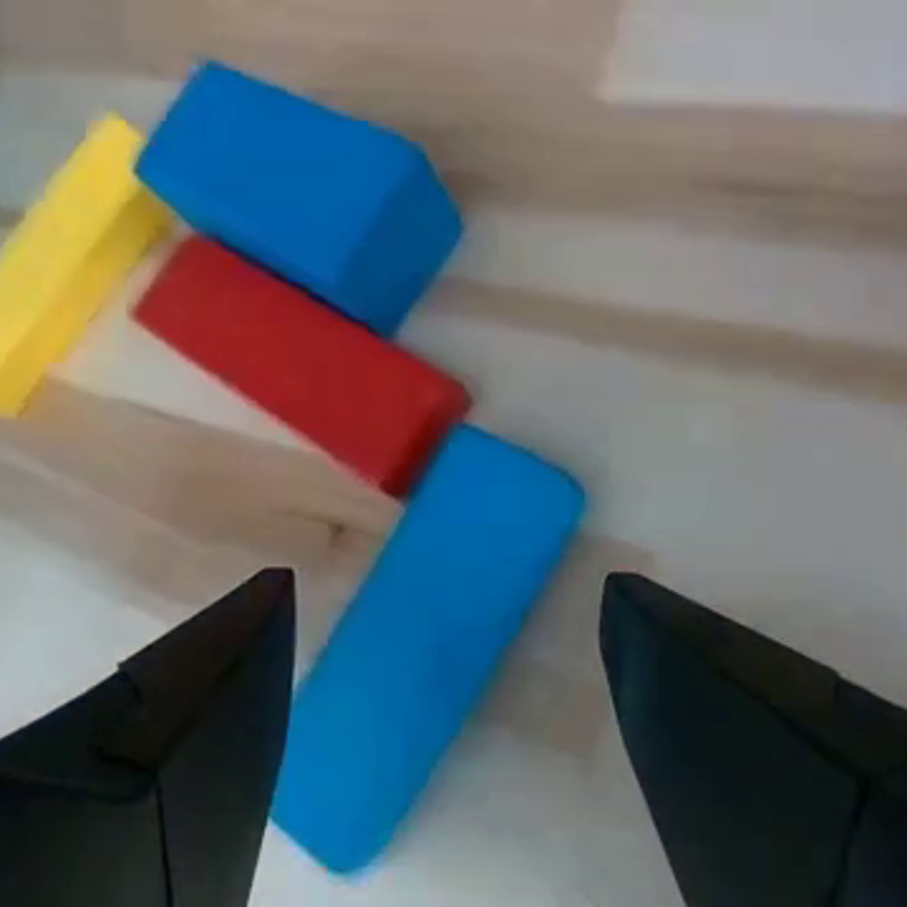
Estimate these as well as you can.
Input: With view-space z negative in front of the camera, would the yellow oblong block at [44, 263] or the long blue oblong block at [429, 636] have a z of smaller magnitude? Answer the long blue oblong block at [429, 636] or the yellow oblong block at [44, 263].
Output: the long blue oblong block
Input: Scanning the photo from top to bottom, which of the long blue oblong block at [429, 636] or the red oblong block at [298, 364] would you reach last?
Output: the long blue oblong block
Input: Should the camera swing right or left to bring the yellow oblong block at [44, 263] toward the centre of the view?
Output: left
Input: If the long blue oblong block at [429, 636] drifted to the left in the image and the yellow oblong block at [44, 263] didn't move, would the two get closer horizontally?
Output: yes
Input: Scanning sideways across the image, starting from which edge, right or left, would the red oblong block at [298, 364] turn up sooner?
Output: left
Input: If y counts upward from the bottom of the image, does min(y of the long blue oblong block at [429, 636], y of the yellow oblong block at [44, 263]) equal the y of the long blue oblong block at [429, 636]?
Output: yes
